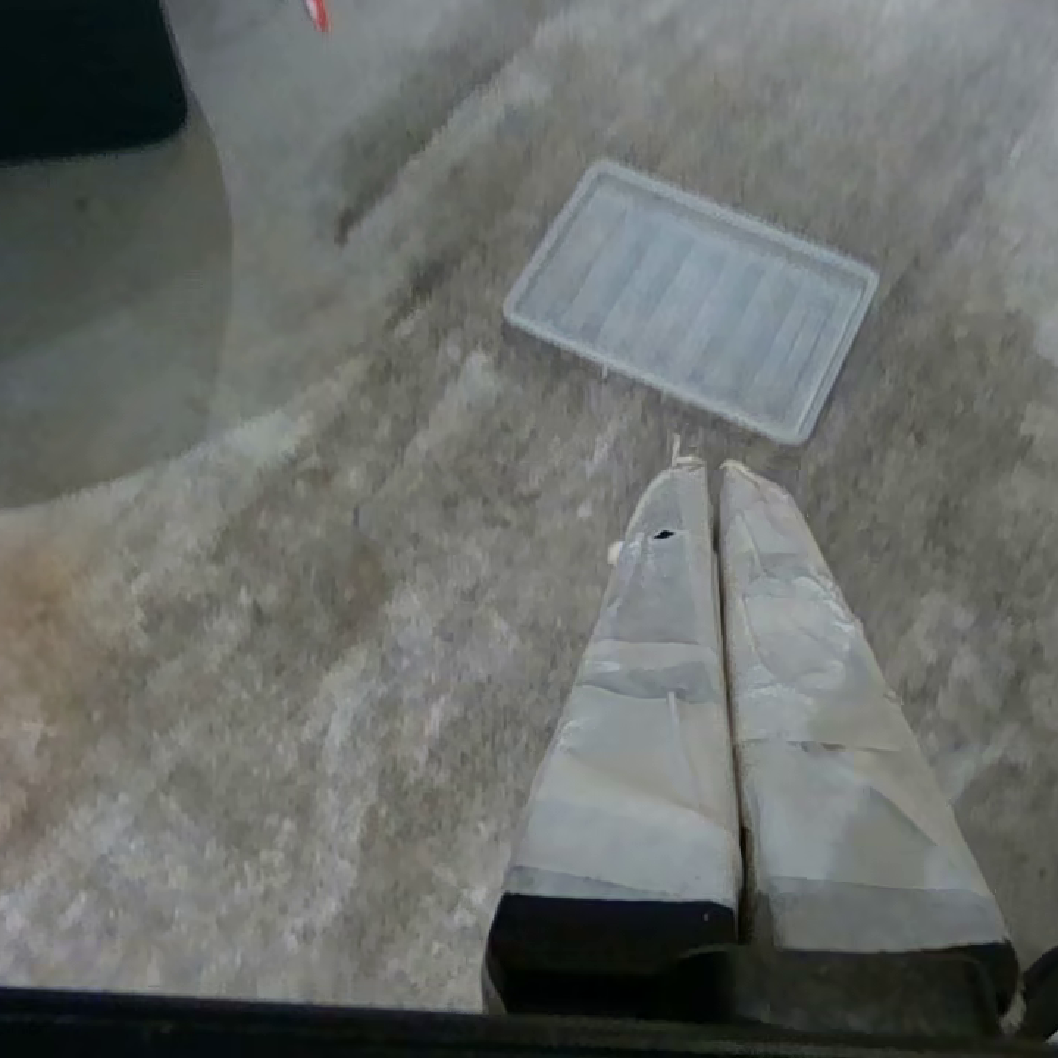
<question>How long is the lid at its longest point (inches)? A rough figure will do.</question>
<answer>11 inches</answer>
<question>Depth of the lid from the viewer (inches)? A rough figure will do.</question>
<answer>31 inches</answer>
